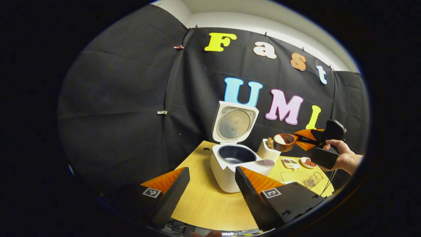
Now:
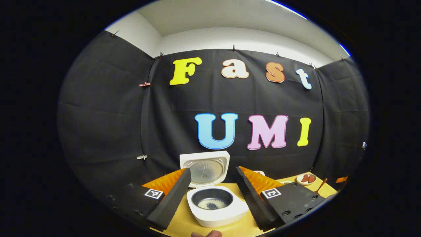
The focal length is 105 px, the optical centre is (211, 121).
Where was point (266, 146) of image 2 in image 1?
[281, 119]
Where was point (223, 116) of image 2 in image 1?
[250, 83]
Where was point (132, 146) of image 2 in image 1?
[155, 100]
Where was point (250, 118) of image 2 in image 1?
[272, 90]
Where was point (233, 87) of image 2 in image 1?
[262, 63]
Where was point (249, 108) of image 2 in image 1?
[272, 83]
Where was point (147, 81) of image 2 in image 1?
[181, 45]
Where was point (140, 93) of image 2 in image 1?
[173, 53]
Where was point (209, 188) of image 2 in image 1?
[233, 145]
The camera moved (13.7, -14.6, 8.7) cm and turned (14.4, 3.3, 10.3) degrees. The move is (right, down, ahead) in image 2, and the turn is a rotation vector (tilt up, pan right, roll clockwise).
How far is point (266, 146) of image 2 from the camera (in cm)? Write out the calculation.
Match in image 1: (281, 119)
Lens distortion: too large to triangulate
Depth by eye ≈ 72.4 cm
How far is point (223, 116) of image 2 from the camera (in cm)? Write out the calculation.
Match in image 1: (250, 83)
Lens distortion: too large to triangulate
Depth by eye ≈ 77.9 cm
